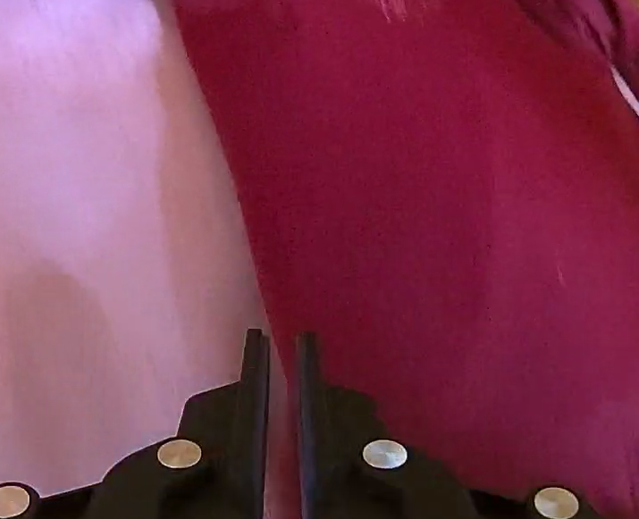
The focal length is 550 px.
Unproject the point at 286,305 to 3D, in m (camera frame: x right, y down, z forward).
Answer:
(-0.011, 0.015, 0.184)

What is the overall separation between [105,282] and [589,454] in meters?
0.212

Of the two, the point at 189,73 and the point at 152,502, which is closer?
the point at 152,502

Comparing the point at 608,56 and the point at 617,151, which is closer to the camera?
the point at 617,151

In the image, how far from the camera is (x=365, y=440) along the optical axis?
8.7 centimetres

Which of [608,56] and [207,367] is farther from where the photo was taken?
[608,56]

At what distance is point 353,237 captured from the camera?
0.209 metres

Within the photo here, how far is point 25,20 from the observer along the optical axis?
0.670 ft

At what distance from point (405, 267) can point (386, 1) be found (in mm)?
182

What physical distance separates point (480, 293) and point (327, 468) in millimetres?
154

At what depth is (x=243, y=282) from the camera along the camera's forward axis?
190 millimetres

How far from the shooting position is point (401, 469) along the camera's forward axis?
78 mm

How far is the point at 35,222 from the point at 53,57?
0.276ft

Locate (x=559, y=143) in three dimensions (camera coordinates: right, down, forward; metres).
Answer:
(0.148, -0.068, 0.311)

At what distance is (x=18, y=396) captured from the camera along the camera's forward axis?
0.137m

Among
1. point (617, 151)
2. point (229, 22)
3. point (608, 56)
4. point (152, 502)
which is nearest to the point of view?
point (152, 502)

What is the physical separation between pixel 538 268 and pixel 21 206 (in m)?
0.218

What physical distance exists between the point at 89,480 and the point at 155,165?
4.57 inches

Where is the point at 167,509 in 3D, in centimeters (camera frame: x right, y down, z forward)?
(-2.1, 3.6, 7.0)

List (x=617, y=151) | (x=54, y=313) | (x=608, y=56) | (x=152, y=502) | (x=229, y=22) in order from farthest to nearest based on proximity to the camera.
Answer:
(x=608, y=56), (x=617, y=151), (x=229, y=22), (x=54, y=313), (x=152, y=502)

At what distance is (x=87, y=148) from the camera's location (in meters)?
0.189

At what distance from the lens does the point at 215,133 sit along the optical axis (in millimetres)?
218

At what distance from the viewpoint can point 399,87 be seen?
26.6cm
